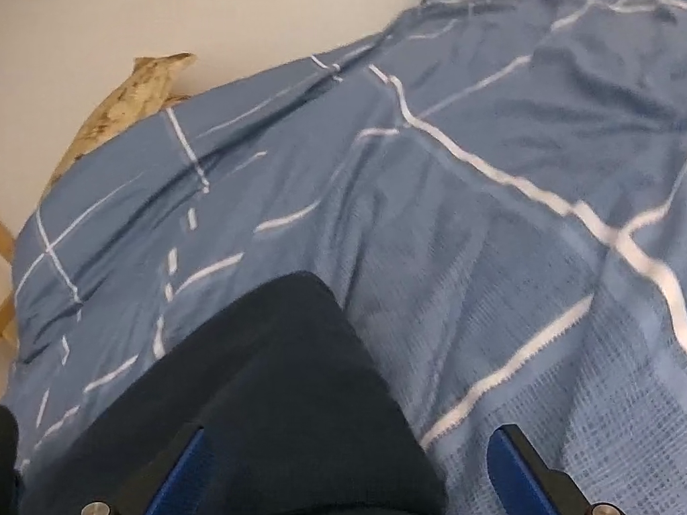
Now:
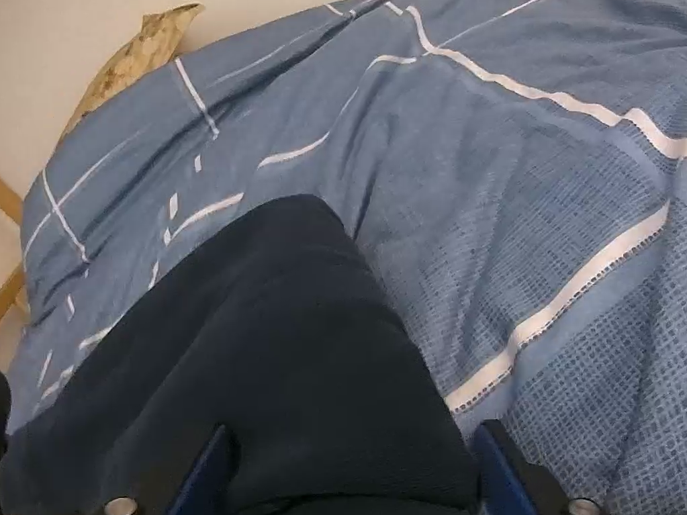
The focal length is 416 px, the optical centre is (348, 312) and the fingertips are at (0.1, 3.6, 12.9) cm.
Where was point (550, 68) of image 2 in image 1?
[516, 150]
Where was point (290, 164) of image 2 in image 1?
[284, 229]
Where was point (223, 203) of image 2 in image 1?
[222, 263]
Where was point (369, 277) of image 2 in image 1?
[360, 345]
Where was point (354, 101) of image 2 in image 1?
[343, 172]
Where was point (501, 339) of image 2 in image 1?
[466, 394]
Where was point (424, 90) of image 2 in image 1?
[405, 166]
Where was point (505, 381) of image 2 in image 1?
[464, 421]
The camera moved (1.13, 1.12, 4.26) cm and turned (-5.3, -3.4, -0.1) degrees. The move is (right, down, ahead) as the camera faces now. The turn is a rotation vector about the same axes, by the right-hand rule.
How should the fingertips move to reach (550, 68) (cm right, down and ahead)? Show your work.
Same point in image 1: (516, 150)
Lens distortion: too large to triangulate
Depth ≈ 19.9 cm
Right of the camera ≈ 12.3 cm
Down from the camera ≈ -14.9 cm
From the fingertips = (right, down, depth) - fingertips = (12.3, -14.9, 19.9) - (0.1, 3.6, 12.9) = (12.2, -18.5, 7.0) cm
Between the fingers? no
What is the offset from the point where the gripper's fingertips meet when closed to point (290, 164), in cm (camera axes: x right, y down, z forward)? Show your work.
Same point in image 1: (284, 229)
Lens distortion: too large to triangulate
Depth ≈ 31.5 cm
Right of the camera ≈ -4.7 cm
Down from the camera ≈ -11.8 cm
From the fingertips = (right, down, depth) - fingertips = (-4.7, -11.8, 31.5) - (0.1, 3.6, 12.9) = (-4.8, -15.4, 18.6) cm
Between the fingers? no
